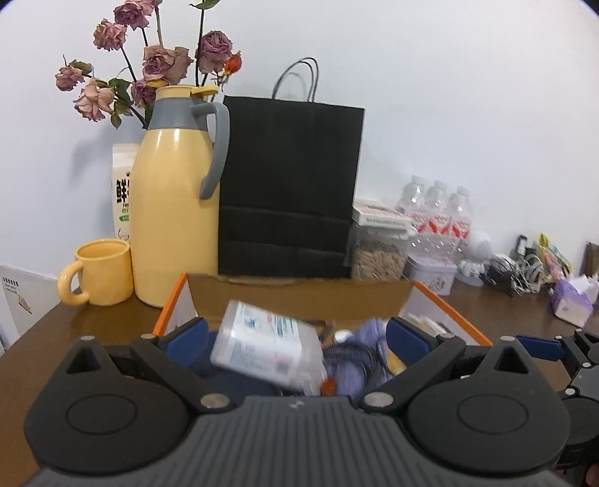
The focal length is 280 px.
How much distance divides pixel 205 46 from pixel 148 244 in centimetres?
30.9

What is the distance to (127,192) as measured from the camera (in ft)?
1.324

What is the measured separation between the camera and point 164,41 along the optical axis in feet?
1.495

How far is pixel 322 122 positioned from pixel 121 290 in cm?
42.4

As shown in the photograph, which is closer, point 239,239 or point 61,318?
point 61,318

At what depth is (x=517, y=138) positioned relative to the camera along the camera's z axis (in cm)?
55.0

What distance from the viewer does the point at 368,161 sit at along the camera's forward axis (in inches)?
22.61

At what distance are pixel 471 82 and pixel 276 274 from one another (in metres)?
0.667

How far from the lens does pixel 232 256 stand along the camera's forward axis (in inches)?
19.99

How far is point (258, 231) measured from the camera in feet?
1.635

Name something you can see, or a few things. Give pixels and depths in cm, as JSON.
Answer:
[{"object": "printed label", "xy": [265, 344], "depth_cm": 20.1}]

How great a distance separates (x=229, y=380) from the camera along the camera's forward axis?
0.671 feet

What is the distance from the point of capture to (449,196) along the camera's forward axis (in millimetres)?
597

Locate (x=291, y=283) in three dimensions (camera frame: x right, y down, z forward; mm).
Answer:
(-8, 43, 357)

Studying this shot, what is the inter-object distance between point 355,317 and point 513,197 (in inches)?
24.10

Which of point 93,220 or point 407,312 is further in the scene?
point 93,220

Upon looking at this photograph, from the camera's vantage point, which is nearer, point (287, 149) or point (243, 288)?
point (243, 288)

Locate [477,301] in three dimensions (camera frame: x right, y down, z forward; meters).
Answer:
(0.390, 0.111, 0.511)
